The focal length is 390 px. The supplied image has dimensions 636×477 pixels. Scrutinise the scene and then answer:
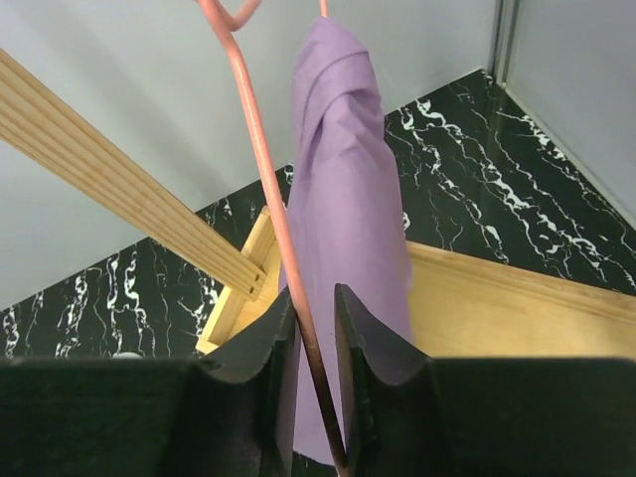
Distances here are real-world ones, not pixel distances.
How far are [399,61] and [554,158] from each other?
0.27 meters

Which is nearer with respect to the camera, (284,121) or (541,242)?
(541,242)

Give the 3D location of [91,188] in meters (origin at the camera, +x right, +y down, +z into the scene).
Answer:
(-0.191, -0.045, 0.320)

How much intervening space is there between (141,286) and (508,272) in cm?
58.5

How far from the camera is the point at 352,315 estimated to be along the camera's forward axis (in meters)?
0.11

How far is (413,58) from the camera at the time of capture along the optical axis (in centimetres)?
60.9

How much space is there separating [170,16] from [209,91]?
4.27 inches

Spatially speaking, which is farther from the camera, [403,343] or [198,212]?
[198,212]

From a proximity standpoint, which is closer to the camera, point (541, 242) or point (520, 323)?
point (520, 323)

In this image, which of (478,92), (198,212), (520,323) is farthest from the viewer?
(198,212)

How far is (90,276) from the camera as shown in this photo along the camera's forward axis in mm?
727

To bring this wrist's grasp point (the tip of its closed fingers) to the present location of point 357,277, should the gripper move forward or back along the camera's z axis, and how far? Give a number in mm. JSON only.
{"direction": "forward", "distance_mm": 58}

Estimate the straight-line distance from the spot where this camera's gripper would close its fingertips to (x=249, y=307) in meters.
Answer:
0.47

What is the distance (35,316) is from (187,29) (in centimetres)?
61.0

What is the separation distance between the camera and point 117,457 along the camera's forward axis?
0.095 feet

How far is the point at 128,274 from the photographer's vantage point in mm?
703

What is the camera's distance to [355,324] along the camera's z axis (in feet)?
0.33

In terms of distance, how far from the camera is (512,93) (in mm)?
633

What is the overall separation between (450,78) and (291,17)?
0.32m

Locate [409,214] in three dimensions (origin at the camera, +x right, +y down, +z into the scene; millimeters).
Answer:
(134, -44, 594)

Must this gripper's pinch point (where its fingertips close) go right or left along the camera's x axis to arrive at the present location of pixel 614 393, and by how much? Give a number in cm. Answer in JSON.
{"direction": "right", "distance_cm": 2.6}

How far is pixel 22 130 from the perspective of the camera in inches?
10.38

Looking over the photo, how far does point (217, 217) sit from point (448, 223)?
0.40 metres

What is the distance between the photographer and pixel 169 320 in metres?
0.64

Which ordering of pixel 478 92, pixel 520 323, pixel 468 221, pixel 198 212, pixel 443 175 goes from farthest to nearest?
pixel 198 212, pixel 478 92, pixel 443 175, pixel 468 221, pixel 520 323

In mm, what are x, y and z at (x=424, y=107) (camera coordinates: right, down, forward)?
(178, -233, 671)

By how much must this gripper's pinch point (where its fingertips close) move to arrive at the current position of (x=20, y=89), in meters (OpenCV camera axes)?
(-0.197, -0.120, 0.105)
